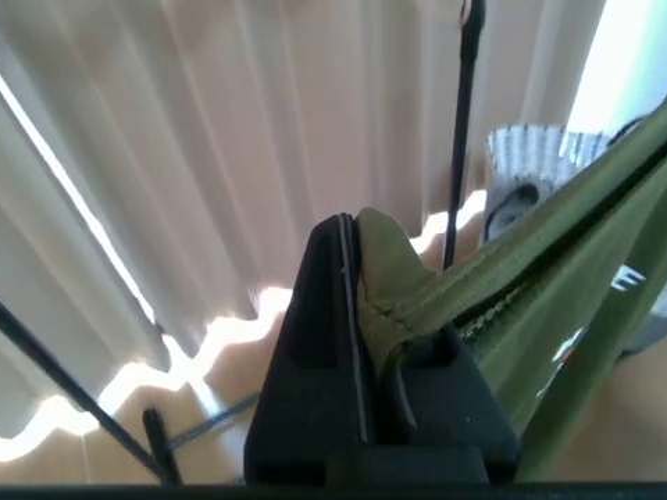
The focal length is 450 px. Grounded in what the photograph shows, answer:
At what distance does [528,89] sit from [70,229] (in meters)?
1.160

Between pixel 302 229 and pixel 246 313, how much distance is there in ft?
0.889

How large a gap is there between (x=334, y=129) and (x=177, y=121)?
34.4cm

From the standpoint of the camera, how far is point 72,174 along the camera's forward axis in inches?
29.34

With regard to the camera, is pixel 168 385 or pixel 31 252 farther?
pixel 168 385

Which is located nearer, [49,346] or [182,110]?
[182,110]

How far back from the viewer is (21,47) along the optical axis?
0.613 m

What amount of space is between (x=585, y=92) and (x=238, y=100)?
1060mm

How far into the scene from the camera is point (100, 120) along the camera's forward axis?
0.742 metres

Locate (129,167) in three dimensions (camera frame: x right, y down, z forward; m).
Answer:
(-0.374, -0.153, 0.817)

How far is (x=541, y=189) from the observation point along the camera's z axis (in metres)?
0.760

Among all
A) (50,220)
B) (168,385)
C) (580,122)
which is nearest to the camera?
(50,220)

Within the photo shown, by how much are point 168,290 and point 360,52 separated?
0.659 metres

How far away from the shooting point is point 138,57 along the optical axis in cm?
69.4

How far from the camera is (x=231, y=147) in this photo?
2.925ft

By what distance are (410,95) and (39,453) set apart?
1207mm

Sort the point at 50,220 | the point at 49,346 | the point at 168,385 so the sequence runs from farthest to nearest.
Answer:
1. the point at 168,385
2. the point at 49,346
3. the point at 50,220

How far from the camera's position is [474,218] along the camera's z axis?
56.80 inches

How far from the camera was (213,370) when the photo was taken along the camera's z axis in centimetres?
116.3

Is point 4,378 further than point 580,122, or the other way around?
point 580,122

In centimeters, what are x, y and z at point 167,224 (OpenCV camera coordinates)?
(-34.4, -5.5, 92.2)

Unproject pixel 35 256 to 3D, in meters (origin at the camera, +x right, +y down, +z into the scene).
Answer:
(-0.562, 0.011, 0.830)

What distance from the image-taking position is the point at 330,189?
3.590 feet
